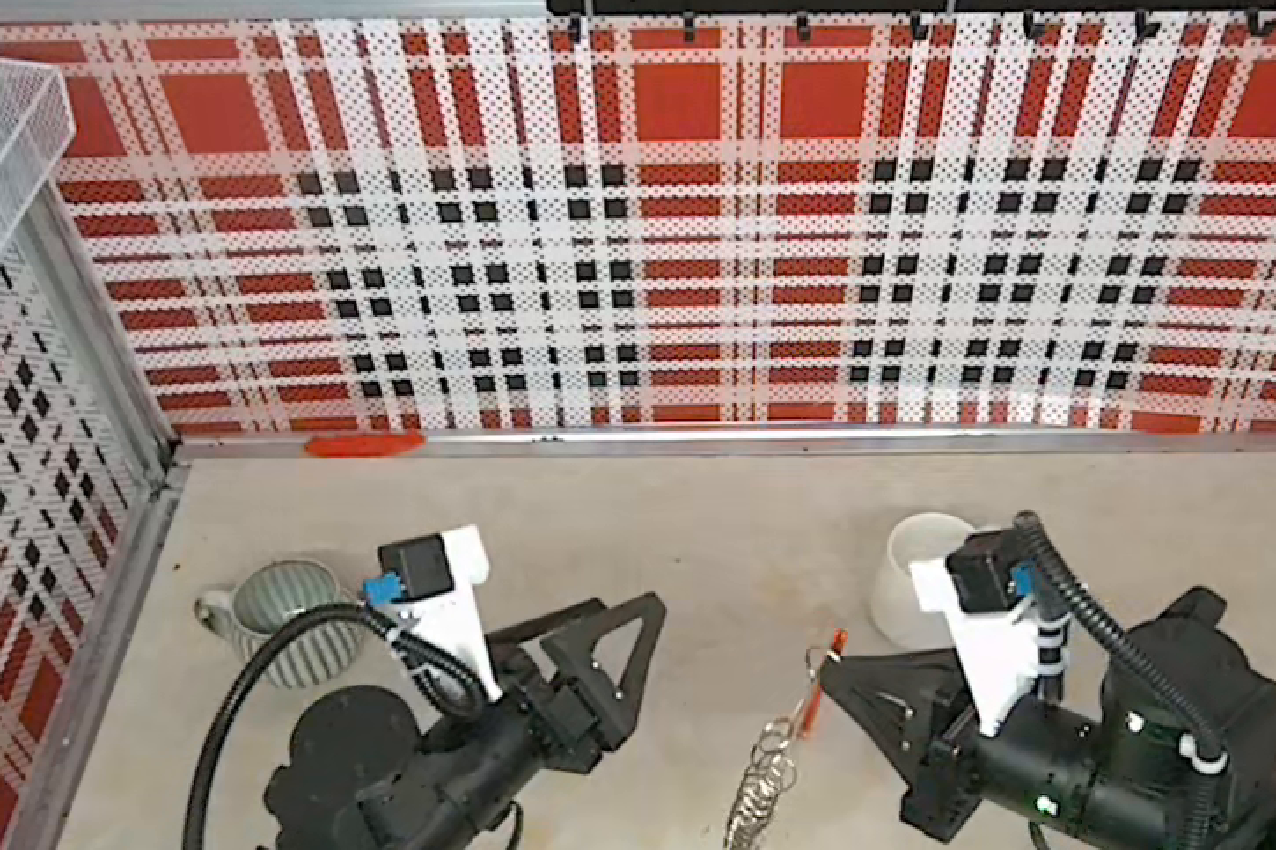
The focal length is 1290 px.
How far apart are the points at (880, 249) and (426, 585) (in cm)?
65.1
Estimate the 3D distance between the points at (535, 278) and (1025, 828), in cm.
72.2
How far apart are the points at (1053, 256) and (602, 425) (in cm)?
46.3
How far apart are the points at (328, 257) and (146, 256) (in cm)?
15.7
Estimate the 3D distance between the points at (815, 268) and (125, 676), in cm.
69.5
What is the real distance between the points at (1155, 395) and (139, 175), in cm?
94.2
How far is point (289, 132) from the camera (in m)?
1.043
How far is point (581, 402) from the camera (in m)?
1.291
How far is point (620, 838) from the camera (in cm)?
97.5
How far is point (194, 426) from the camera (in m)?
1.283
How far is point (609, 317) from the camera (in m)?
1.207
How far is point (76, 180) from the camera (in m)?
1.063
